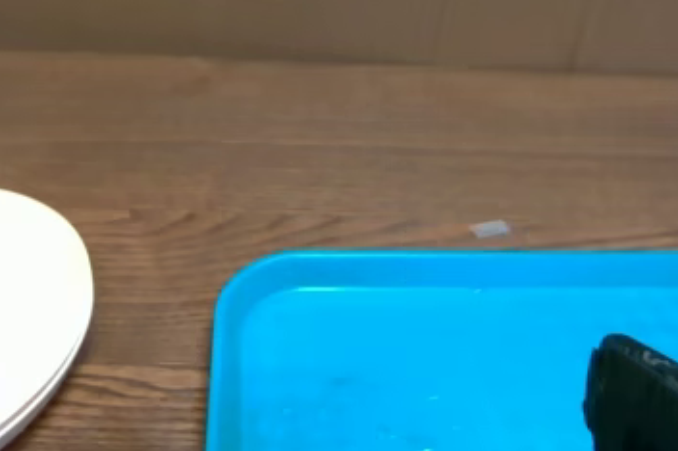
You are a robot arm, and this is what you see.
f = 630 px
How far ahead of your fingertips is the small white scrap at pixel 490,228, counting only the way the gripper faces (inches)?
Something like 10.4 in.
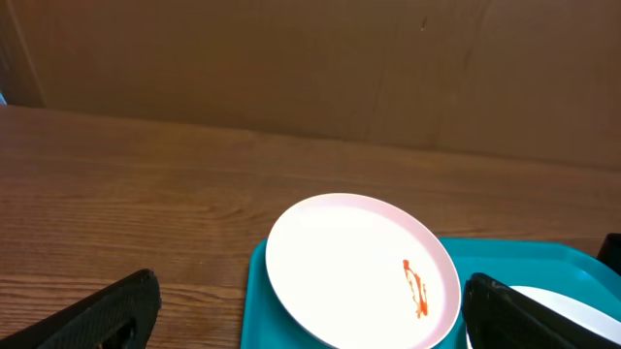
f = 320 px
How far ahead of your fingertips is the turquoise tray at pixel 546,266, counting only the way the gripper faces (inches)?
Something like 8.5 in.
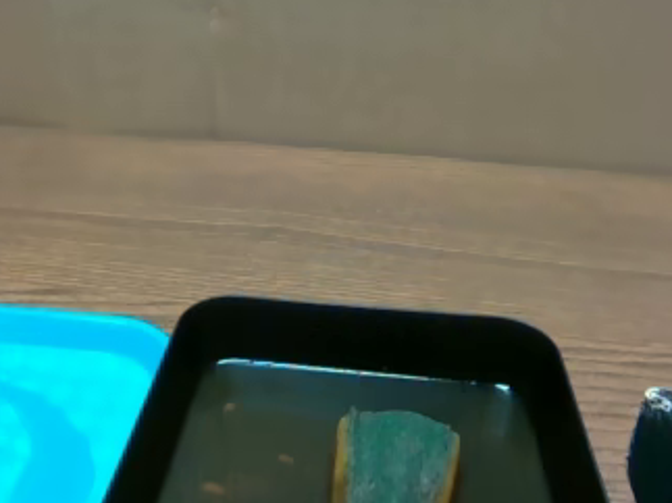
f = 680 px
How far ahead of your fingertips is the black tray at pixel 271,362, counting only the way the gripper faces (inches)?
Something like 8.5 in.
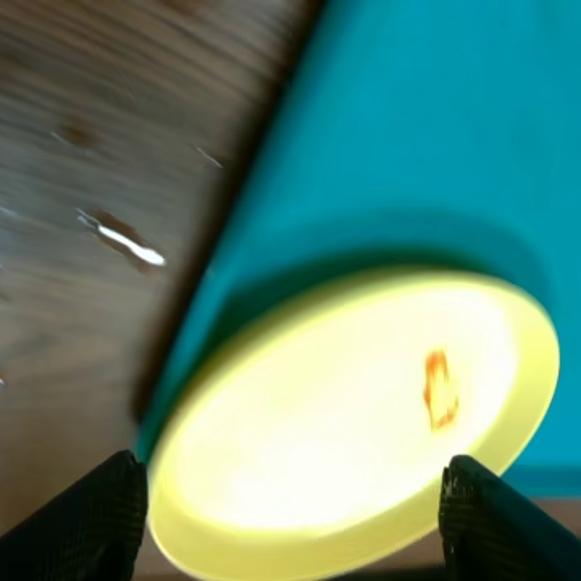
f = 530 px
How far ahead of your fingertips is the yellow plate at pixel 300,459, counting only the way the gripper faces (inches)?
Something like 4.4 in.
